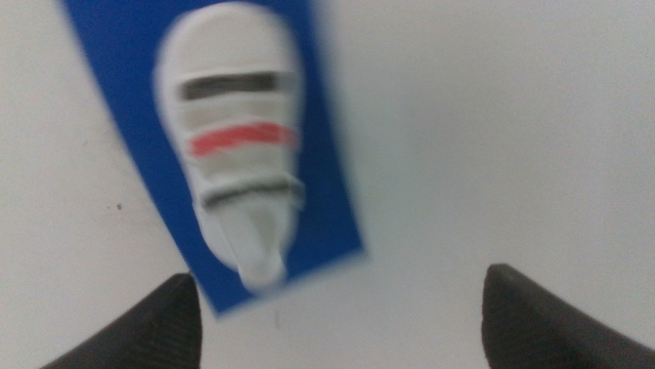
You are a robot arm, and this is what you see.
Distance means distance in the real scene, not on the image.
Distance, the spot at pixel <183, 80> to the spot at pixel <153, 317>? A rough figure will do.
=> roughly 12 centimetres
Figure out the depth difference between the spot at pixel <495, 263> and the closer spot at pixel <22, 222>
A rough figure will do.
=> By about 9 centimetres.
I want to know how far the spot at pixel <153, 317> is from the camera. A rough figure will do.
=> Depth: 9 centimetres.
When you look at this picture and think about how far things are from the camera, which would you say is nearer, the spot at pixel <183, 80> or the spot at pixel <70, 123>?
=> The spot at pixel <183, 80> is in front.
